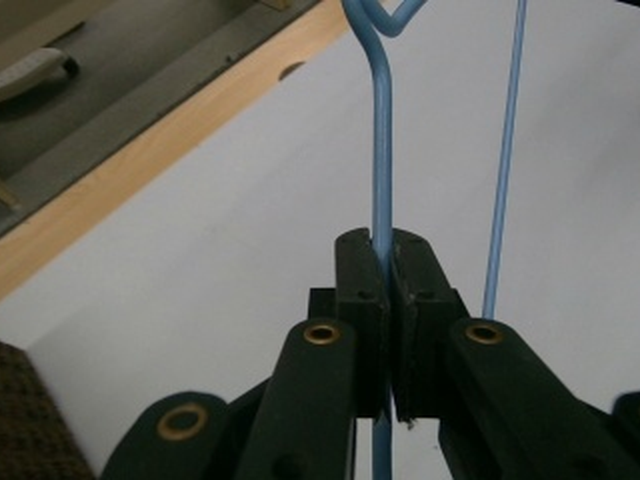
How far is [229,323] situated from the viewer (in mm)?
327

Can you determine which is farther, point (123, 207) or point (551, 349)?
point (123, 207)

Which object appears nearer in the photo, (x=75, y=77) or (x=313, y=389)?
(x=313, y=389)

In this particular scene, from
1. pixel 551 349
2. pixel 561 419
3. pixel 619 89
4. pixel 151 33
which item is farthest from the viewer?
pixel 151 33

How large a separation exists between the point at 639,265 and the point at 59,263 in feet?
1.508

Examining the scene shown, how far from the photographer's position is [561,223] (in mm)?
310

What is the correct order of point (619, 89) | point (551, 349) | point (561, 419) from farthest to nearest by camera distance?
point (619, 89), point (551, 349), point (561, 419)

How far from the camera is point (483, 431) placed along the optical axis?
60 mm

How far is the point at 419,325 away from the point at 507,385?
0.021m

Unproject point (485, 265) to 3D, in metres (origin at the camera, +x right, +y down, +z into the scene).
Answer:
(0.118, 0.018, 0.307)

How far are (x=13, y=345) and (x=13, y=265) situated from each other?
11.0cm

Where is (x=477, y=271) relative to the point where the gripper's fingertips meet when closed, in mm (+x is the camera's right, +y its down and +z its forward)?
(99, 15, 193)

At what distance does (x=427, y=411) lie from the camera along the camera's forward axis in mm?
83

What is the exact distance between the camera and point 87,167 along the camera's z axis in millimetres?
1316

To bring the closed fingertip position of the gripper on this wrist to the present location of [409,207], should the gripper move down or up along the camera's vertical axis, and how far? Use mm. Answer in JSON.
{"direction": "up", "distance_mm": 34}

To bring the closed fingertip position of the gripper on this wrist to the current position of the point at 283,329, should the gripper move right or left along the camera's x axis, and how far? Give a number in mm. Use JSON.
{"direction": "left", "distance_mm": 40}

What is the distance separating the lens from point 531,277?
0.295 meters

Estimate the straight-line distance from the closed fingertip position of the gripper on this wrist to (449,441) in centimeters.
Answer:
4.7

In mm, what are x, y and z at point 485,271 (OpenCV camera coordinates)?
(118, 22, 305)

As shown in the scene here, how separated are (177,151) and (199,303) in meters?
0.181

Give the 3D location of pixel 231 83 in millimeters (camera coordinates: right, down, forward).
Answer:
(-98, -174, 483)

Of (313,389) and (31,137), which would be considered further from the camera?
(31,137)

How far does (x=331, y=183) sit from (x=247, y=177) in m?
0.080

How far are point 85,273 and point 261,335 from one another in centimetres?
17.7

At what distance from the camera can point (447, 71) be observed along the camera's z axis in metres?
0.412

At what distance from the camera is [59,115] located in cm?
147.4

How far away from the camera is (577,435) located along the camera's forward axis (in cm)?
5.1
